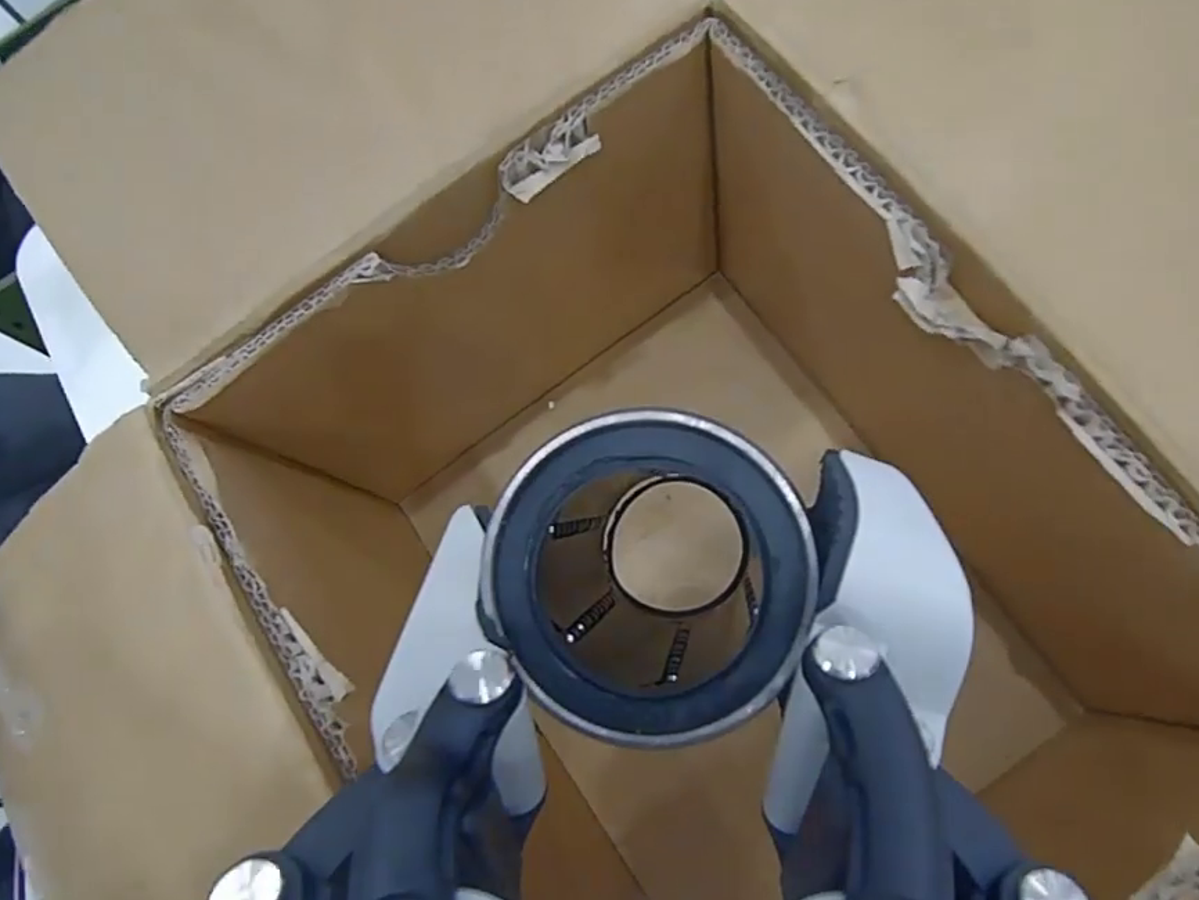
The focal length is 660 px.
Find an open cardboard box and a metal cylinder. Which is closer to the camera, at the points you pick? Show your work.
Open cardboard box: at (1061, 263), depth ≈ 17.6 cm
Metal cylinder: at (644, 709), depth ≈ 9.3 cm
Comparison: 9.3 < 17.6
Answer: metal cylinder
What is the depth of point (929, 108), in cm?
18.8
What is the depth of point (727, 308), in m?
0.354
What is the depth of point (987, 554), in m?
0.291
